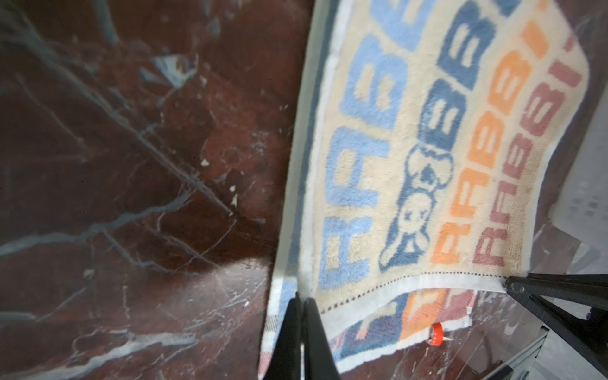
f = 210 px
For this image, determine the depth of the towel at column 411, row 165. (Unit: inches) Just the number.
5.2
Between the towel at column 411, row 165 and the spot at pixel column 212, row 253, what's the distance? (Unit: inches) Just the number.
4.8
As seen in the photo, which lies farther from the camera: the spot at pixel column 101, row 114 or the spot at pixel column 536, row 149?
spot at pixel column 536, row 149
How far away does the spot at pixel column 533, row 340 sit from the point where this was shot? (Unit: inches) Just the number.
19.0
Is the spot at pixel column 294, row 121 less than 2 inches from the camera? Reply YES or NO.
NO.
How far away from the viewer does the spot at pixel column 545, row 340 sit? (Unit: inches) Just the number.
21.0
